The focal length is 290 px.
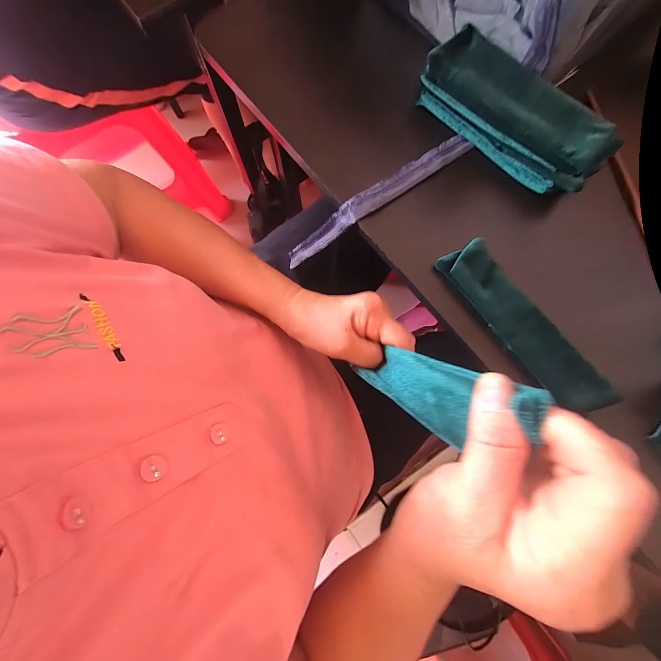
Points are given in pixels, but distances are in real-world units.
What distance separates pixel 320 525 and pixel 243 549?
0.07m

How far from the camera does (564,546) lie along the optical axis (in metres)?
0.10

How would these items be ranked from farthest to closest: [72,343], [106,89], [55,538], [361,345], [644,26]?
[106,89] → [644,26] → [361,345] → [72,343] → [55,538]

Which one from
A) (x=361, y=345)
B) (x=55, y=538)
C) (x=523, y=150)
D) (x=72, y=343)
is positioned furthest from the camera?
(x=523, y=150)

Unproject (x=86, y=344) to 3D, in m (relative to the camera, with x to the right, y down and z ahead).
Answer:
(-0.130, 0.007, 0.153)

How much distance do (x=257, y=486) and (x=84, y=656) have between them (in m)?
0.09

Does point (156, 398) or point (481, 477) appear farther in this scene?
point (156, 398)

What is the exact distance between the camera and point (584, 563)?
3.91 inches

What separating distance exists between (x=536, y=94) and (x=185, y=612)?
0.45 metres

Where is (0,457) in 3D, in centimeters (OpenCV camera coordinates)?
(-13.1, 5.0, 11.4)

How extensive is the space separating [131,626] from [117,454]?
7.0 centimetres

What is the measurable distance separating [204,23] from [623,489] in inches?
21.95

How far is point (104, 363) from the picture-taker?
154 millimetres

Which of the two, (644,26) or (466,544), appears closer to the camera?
(466,544)

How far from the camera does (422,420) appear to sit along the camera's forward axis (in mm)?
187

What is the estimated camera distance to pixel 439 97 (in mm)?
290

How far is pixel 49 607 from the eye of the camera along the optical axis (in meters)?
0.11

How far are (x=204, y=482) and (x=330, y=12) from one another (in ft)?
1.81

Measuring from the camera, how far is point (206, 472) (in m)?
0.17

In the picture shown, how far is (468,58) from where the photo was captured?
27.3cm

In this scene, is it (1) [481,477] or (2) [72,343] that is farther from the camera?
(2) [72,343]

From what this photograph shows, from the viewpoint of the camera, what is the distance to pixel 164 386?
6.69 inches

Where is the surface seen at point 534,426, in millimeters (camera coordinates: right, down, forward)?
(90, 43, 127)
